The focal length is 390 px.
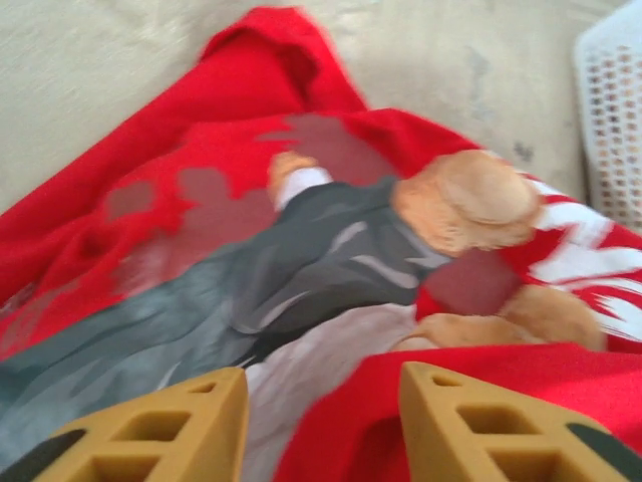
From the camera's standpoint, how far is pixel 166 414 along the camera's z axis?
7.2 cm

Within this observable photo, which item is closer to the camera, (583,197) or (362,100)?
(362,100)

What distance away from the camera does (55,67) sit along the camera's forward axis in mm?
141

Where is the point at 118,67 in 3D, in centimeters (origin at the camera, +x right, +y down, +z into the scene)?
(-7.9, -6.8, 15.4)

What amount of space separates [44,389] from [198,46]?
0.476 feet

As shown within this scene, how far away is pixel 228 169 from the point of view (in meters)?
0.145

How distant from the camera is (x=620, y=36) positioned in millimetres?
360

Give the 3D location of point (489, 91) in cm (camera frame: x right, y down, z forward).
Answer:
(13.8, -11.8, 31.1)

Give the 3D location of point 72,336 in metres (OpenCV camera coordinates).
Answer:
(-0.075, 0.030, 0.119)

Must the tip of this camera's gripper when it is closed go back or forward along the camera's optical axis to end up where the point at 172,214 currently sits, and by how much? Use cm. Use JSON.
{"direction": "forward", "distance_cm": 3.4}

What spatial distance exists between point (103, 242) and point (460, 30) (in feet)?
0.944

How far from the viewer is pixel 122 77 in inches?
6.07

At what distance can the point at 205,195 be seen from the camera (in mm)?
135

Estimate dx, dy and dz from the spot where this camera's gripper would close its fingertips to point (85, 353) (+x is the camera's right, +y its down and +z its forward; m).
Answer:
(-0.073, 0.002, 0.028)

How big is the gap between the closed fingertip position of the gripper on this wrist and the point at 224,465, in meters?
0.028

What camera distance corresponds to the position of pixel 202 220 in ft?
0.427

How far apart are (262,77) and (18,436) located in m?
0.155

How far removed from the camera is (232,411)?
8.1cm

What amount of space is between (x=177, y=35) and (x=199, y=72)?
0.072ft

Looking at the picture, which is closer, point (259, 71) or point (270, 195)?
point (270, 195)

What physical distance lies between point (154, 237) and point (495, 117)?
0.292 m

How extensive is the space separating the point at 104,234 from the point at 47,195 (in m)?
0.026

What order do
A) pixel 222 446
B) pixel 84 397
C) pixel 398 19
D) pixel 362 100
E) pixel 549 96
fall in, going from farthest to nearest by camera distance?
pixel 549 96 > pixel 398 19 > pixel 362 100 > pixel 84 397 > pixel 222 446

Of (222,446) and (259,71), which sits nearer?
(222,446)

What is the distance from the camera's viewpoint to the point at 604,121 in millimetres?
386

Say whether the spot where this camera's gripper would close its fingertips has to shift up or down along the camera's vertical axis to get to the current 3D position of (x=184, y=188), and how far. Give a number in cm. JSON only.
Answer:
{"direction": "up", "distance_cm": 5.1}

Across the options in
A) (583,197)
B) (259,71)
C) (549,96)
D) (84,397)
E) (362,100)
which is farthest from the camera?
(583,197)
